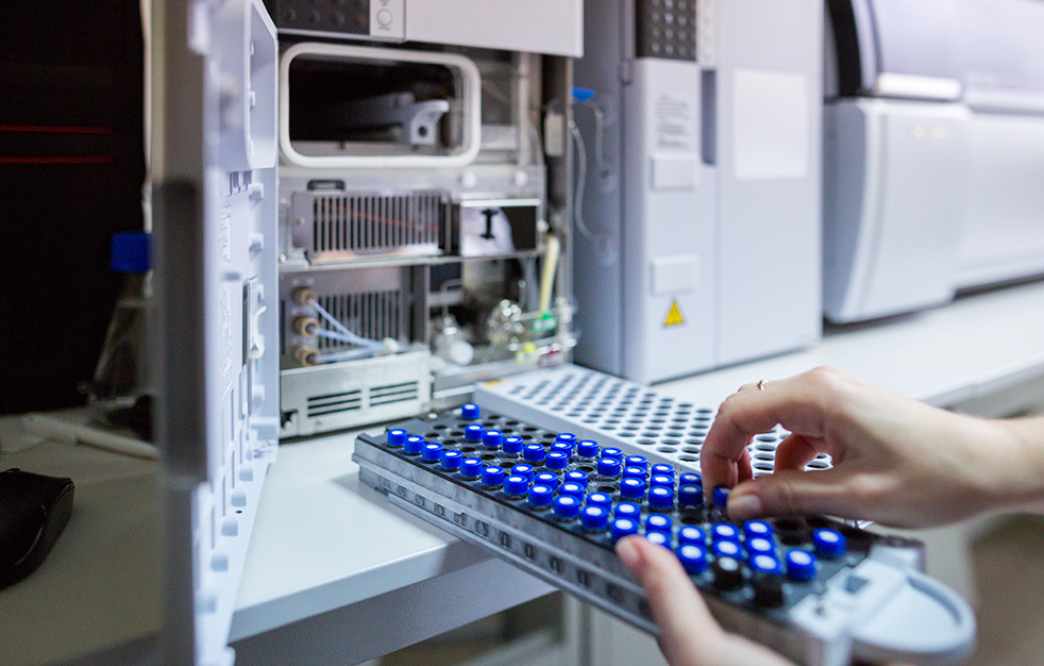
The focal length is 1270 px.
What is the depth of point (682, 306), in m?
0.99
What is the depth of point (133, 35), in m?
0.95
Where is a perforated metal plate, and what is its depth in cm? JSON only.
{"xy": [622, 416], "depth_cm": 81.3}
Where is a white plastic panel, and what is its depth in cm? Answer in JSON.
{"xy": [663, 228], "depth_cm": 97.6}
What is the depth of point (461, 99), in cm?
90.2
